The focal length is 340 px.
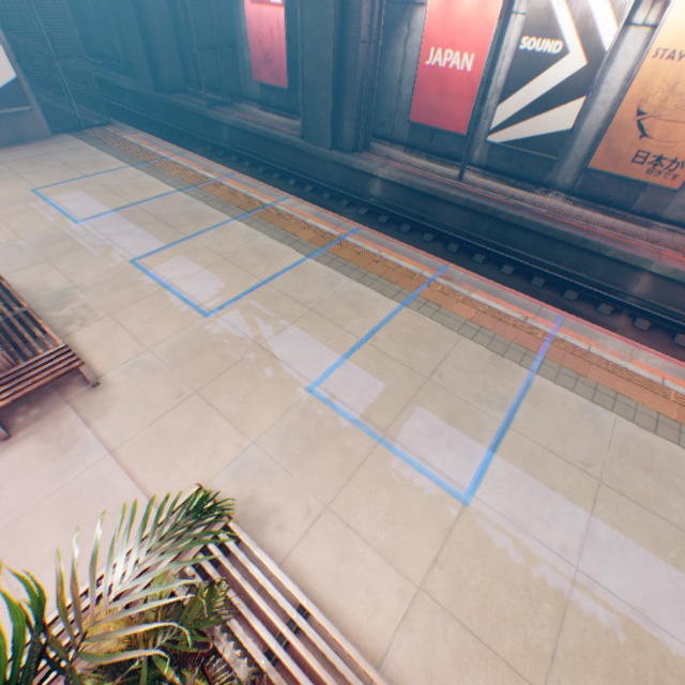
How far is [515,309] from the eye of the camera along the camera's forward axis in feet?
27.0

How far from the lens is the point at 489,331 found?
7.61 m

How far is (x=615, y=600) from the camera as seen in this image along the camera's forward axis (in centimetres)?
424

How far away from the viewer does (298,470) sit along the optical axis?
203 inches

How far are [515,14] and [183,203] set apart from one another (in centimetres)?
1248

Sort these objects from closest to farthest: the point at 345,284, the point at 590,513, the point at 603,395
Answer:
the point at 590,513, the point at 603,395, the point at 345,284

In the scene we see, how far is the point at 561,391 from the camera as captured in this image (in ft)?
21.4

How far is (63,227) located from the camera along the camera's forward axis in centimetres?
955

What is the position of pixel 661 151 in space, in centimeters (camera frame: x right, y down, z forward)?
(966, -577, 1035)

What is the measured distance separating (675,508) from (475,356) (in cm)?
365

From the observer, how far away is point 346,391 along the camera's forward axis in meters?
6.22

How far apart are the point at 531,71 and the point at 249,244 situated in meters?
10.8

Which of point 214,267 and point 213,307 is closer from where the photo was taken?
point 213,307

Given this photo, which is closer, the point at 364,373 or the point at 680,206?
the point at 364,373

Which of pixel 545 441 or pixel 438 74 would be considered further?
pixel 438 74

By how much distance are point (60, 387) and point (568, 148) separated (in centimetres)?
1631

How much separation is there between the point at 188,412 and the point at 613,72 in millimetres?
15276

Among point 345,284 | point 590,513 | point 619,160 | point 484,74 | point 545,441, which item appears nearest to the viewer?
point 590,513

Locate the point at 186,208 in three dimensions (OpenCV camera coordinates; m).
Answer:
(-4.89, -4.22, 10.76)

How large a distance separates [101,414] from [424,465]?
208 inches

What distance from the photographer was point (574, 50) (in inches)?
408

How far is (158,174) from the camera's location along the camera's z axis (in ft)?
40.9

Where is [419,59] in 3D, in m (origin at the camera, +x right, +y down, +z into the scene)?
(2.91, -10.77, 13.03)
